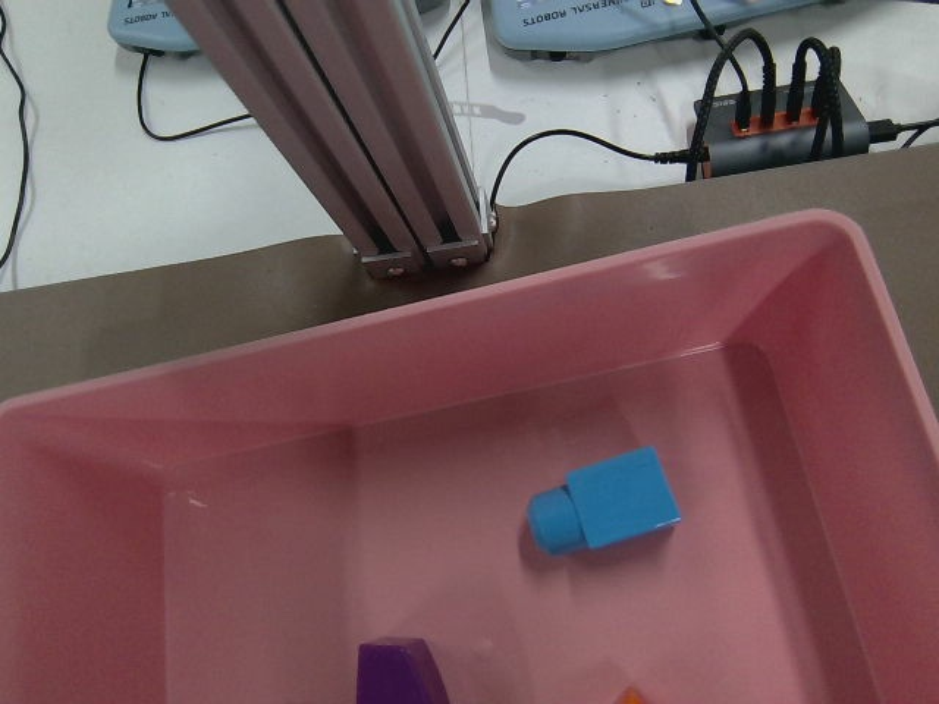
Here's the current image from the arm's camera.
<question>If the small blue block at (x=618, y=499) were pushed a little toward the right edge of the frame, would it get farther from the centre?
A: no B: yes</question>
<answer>B: yes</answer>
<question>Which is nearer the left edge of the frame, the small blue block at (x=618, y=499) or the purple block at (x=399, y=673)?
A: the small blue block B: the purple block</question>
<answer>B: the purple block</answer>
